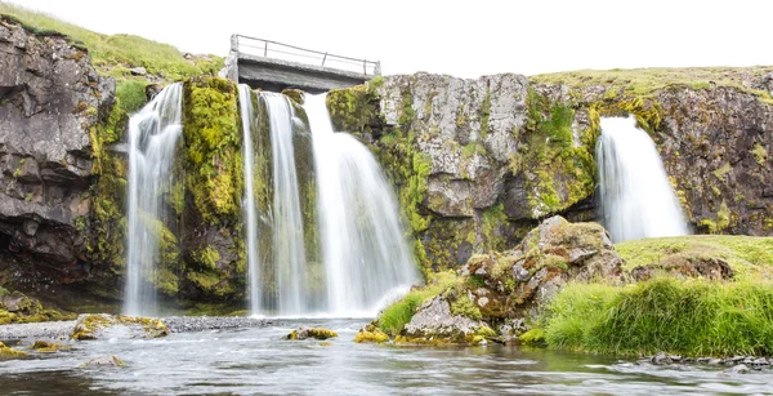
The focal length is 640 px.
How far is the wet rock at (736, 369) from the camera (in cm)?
810.9
